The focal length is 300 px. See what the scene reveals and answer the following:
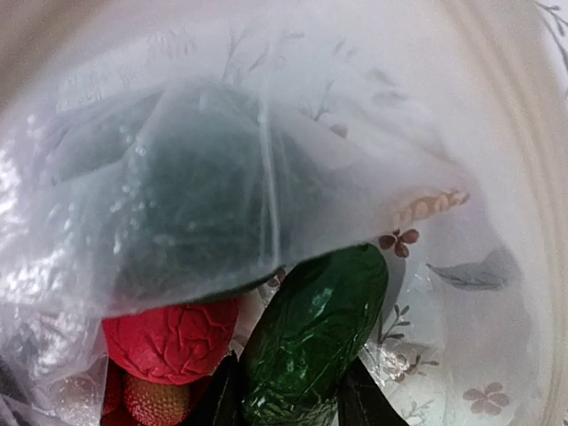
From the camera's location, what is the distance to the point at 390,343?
3.77 inches

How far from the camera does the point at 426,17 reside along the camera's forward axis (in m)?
0.069

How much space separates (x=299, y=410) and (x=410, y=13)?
11.3 centimetres

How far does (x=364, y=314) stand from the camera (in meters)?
0.077

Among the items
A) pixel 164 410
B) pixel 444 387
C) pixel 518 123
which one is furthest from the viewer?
pixel 164 410

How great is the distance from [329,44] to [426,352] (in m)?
0.108

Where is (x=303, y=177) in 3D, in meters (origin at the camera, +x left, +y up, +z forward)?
(-0.006, 0.011, 0.103)

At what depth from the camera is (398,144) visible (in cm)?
8.3

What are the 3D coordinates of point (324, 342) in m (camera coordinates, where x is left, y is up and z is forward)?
(-0.010, -0.033, 0.072)

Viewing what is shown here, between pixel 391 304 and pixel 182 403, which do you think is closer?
pixel 391 304

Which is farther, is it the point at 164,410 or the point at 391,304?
the point at 164,410

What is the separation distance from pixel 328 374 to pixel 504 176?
71 millimetres

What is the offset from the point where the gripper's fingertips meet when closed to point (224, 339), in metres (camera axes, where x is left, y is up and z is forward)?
(0.027, -0.001, 0.023)

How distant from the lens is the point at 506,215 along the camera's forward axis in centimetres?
6.7

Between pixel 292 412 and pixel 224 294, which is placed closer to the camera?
pixel 292 412

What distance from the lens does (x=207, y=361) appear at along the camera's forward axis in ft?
0.369

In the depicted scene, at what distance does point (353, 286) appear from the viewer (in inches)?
3.03

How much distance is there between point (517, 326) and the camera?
6.8 cm

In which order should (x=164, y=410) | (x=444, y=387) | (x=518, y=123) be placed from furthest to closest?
(x=164, y=410)
(x=444, y=387)
(x=518, y=123)

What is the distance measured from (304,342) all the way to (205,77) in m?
0.118

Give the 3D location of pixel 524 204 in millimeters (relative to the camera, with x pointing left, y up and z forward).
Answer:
(-64, 2, 64)

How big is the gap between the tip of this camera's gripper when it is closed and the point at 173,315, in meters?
0.048

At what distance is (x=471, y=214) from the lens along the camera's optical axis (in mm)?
73

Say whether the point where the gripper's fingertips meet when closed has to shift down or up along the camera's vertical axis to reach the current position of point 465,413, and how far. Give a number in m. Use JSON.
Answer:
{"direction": "down", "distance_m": 0.021}

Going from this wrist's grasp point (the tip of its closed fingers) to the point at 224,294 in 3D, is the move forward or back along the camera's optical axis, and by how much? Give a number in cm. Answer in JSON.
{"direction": "forward", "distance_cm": 2.2}

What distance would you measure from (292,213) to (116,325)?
3.30 inches

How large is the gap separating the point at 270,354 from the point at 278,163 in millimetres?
64
